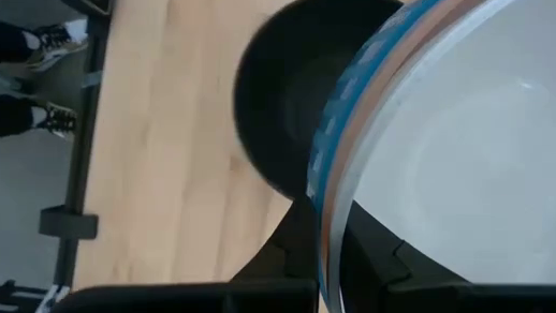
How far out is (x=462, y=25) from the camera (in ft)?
0.22

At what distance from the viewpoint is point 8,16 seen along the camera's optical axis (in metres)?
1.23

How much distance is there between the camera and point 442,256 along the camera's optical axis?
0.14 meters

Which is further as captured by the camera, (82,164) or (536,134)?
(82,164)

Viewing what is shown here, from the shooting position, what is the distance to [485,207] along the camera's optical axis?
13.1 centimetres

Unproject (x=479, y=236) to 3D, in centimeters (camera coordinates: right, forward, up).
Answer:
(8.1, 13.5, -3.2)

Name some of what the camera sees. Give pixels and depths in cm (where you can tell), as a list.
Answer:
- pale grey bowl (495, 149): 12.3 cm
- black bowl (279, 95)

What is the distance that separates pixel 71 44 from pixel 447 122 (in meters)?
1.38

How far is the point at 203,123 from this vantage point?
38.3 centimetres

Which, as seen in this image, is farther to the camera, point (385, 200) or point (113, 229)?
point (113, 229)

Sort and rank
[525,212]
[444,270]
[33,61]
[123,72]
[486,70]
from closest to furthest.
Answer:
1. [444,270]
2. [486,70]
3. [525,212]
4. [123,72]
5. [33,61]

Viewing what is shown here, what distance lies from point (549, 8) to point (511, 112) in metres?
0.04

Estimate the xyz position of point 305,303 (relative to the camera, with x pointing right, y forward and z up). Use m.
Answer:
(0.003, 0.035, -0.015)

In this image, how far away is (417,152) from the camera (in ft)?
0.39

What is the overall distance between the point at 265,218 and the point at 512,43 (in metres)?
0.32

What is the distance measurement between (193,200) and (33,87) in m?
1.18

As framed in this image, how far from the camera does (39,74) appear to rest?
1.25m

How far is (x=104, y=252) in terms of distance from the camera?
39.6cm
